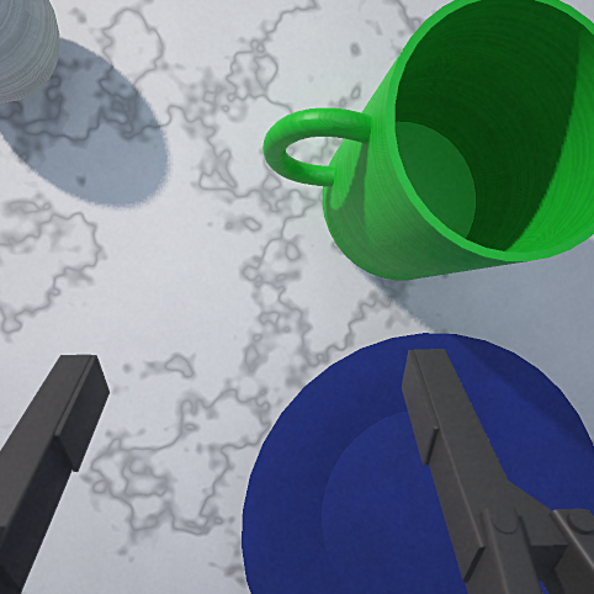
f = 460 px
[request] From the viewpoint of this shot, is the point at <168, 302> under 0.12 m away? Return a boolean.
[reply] false
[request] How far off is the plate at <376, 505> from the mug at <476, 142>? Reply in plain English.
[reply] Straight line: 0.205 m.
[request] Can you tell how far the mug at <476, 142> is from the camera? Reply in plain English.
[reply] That's 0.249 m.
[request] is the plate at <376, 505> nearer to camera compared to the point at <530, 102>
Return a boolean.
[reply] false
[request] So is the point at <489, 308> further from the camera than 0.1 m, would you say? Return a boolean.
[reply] true
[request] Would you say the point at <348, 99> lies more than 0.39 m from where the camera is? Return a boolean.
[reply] false
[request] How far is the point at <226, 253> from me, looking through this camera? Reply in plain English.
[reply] The point at <226, 253> sits about 0.252 m away.
